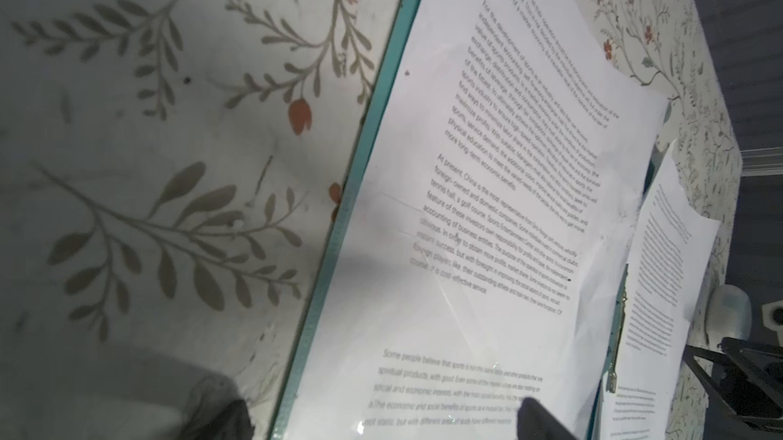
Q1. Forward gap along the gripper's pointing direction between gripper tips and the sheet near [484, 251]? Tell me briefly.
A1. Around 3.0 in to go.

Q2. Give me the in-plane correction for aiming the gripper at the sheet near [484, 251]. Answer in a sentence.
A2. Move the gripper 2.1 in to the right and 0.4 in up.

